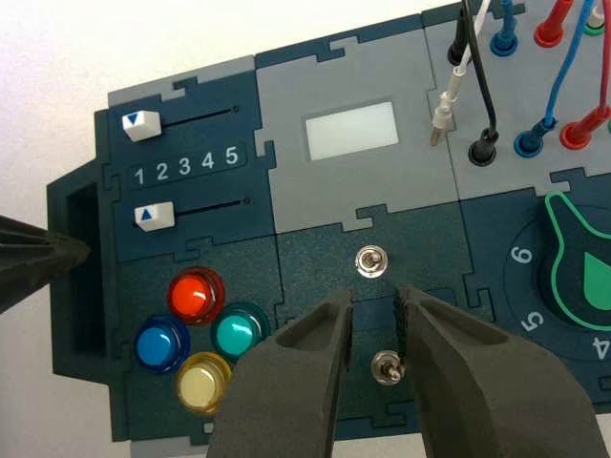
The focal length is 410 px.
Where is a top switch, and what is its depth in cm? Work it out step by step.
Position in the image: (140, 121)
Opposite edges: (124, 129), (160, 120)
Apparent size = sqrt((160 - 124)^2 + (129 - 120)^2) = 37 px
Actual size ≈ 2.1 cm
Depth = focal length * actual size / apparent size = 410 * 2.1 / 37 = 23.3 cm
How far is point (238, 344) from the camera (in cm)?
21.9
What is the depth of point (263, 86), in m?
0.25
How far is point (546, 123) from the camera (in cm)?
18.4
